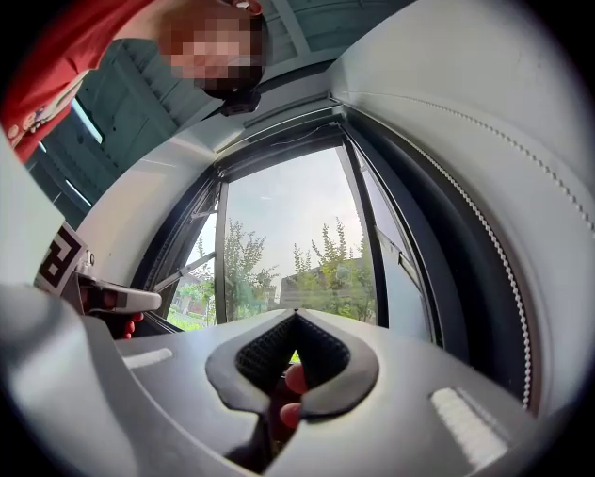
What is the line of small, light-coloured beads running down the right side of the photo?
It is a beaded chain.

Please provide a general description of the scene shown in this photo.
The photo is a wide-angle view from a gripper, whose dark padded jaws are in the foreground, facing a dark-framed window. Leafy plants and a pale sky are visible through the glass. A person in a red garment, whose face is pixelated, appears at the upper left.

Please tell me the depth of the point at (279, 115) as seen from the camera.
94.3 cm

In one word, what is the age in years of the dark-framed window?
Unknown.

